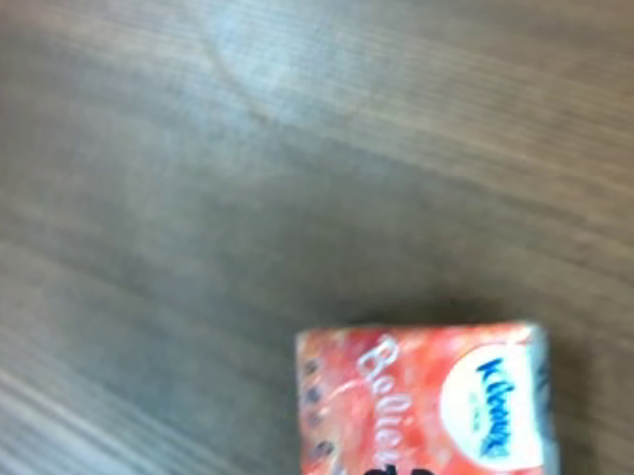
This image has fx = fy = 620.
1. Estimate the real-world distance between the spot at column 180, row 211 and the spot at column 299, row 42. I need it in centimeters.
About 7.6cm apart.
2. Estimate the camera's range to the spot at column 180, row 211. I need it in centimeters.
Close to 24.1cm.
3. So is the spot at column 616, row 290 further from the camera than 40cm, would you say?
No
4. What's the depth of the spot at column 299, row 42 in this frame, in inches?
The spot at column 299, row 42 sits about 9.0in away.
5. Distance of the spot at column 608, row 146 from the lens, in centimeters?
That's 18.3cm.
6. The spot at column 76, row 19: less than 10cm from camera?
No
